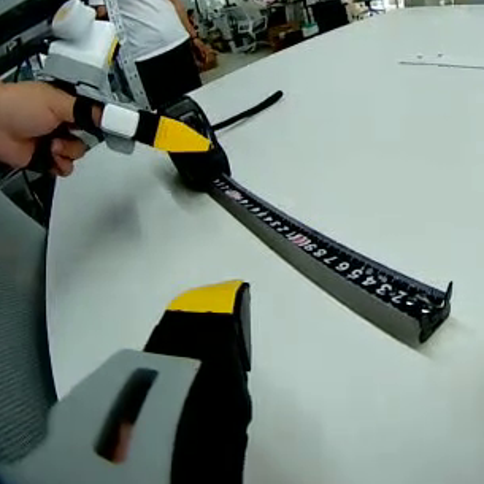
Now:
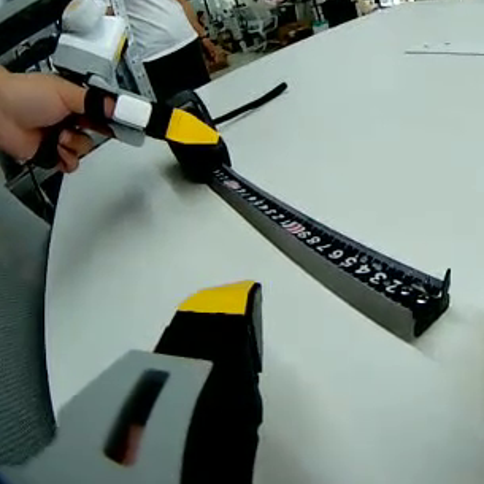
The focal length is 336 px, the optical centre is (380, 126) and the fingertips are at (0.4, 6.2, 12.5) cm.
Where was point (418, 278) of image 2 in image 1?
[421, 289]
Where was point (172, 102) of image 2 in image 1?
[170, 111]
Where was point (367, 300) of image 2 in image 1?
[374, 310]
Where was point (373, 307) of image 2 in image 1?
[380, 316]
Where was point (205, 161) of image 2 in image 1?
[204, 169]
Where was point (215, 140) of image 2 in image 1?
[206, 148]
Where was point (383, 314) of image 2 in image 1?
[389, 323]
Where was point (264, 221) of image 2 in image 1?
[268, 232]
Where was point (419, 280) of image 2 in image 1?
[423, 291]
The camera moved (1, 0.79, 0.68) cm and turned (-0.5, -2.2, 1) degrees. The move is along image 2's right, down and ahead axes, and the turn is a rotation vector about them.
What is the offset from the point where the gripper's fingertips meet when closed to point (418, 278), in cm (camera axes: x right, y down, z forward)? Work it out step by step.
Same point in image 1: (421, 289)
Lens distortion: too large to triangulate
Depth ≈ 13.6 cm
Right of the camera ≈ 1.7 cm
Down from the camera ≈ 6.7 cm
From the fingertips = (right, down, depth) - fingertips = (1.7, 6.7, 13.6) - (0.4, 6.2, 12.5) = (1.3, 0.5, 1.1) cm
Would closing now pinch that exact spot? maybe
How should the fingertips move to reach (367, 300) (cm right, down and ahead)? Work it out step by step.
Same point in image 1: (374, 310)
Lens distortion: large, but it has little effect on this depth
Without the rotation = (374, 310) rotated by (0.5, 2.2, -1) degrees = (390, 306)
Disparity in x = 390 - 367 = 23 px
Pixels from centre = 390 - 380 = 10 px
Depth = (focal length * move right - pixels from centre * move ahead) / disparity = (336 * 1 - 10 * 0.68) / 23 = (336 - 6.8) / 23 = 329.2 / 23 = 14.3 cm
Right of the camera ≈ -0.6 cm
Down from the camera ≈ 8.2 cm
From the fingertips = (right, down, depth) - fingertips = (-0.6, 8.2, 14.3) - (0.4, 6.2, 12.5) = (-1.0, 2.0, 1.8) cm
Would closing now pinch that exact spot? no
